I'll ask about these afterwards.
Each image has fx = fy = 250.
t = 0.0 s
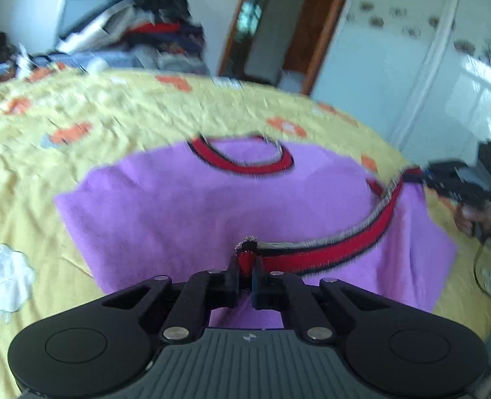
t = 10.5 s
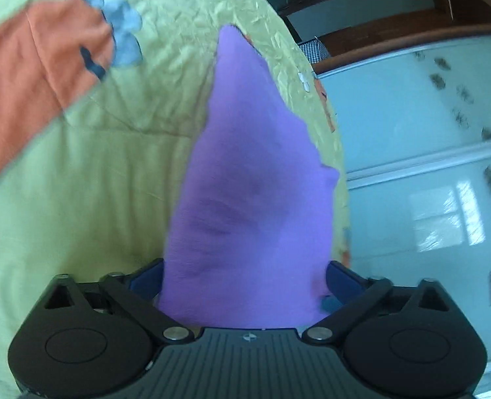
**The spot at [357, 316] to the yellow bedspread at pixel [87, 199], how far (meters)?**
I'd say 0.131 m.

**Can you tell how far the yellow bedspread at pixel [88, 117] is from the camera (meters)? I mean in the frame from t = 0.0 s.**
It's about 0.317 m away.

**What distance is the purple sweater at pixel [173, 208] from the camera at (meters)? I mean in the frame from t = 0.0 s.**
About 0.222 m.

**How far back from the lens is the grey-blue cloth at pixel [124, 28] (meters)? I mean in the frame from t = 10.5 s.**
0.126 m, roughly.

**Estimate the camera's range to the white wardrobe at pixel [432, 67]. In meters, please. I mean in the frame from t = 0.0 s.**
It's 0.709 m away.

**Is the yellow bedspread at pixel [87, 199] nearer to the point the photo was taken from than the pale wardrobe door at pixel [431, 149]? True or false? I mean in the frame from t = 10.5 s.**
true

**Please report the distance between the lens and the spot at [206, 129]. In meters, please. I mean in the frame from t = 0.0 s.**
That's 0.396 m.

